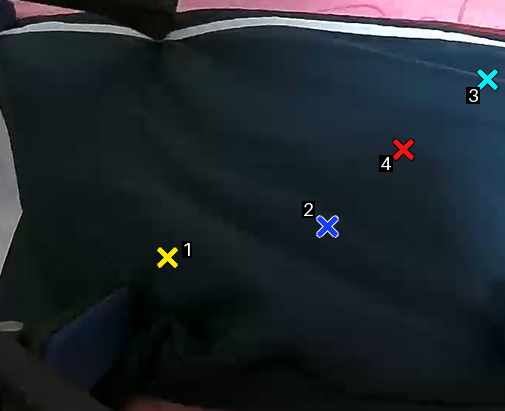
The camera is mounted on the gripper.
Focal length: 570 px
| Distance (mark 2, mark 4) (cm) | 4.1 |
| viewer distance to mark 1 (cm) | 15.5 |
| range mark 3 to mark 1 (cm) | 13.1 |
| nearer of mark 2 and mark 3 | mark 2 |
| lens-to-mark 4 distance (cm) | 17.9 |
